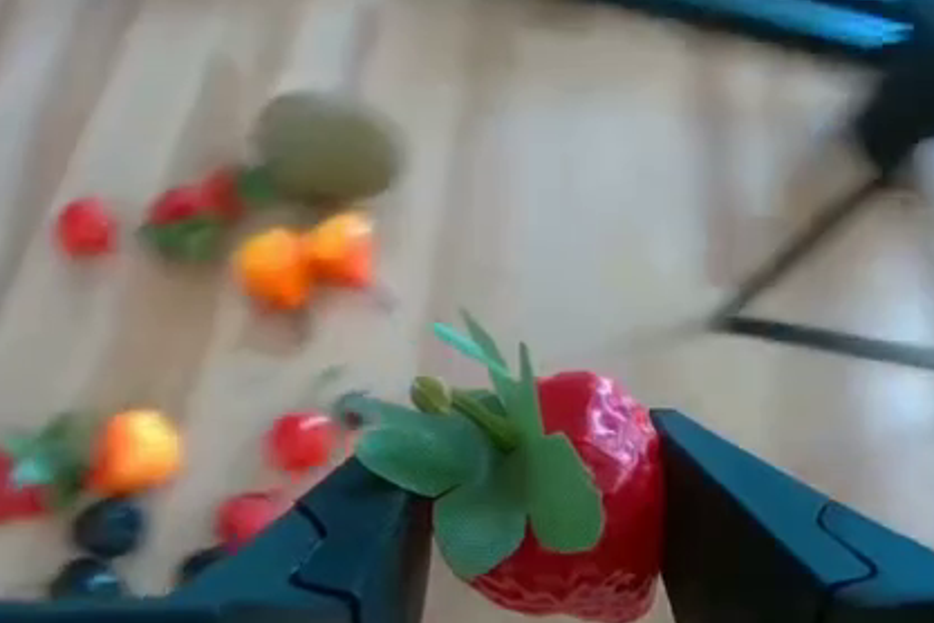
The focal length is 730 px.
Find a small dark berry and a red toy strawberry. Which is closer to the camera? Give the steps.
Small dark berry: at (108, 532), depth ≈ 26.0 cm
Red toy strawberry: at (529, 456), depth ≈ 8.8 cm
Depths: 8.8 < 26.0
Closer: red toy strawberry
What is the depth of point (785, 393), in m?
0.363
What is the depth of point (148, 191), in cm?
34.5
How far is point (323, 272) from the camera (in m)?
0.326
